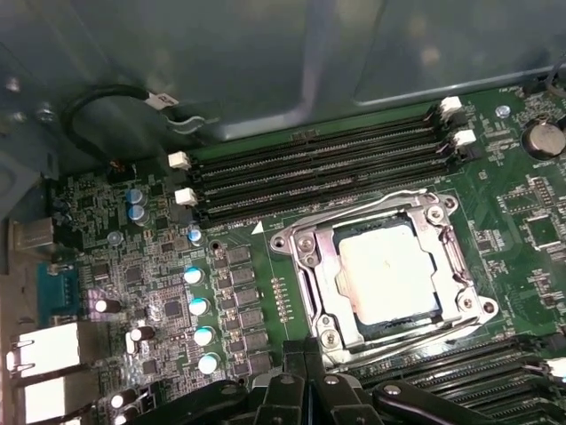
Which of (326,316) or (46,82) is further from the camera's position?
(326,316)

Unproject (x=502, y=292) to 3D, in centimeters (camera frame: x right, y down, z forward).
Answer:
(11.1, 4.1, 17.7)

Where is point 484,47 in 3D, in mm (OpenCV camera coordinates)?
(101, -82, 175)

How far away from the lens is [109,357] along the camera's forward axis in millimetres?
164

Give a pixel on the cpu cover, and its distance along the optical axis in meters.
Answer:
(377, 227), 0.182 meters

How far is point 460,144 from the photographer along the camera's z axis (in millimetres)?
183

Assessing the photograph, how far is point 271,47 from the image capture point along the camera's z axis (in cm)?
14.4

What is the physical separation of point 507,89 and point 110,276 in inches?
9.81

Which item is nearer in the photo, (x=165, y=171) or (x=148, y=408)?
(x=148, y=408)

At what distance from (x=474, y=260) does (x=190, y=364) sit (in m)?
0.15

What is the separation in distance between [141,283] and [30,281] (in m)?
0.05

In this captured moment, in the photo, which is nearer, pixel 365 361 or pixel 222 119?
pixel 365 361

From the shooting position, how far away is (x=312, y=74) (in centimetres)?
16.5

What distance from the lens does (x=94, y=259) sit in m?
0.18

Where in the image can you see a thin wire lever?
(404, 191)

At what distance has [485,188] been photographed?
0.634 feet

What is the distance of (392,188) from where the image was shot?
19.1 centimetres

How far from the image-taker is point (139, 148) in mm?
184
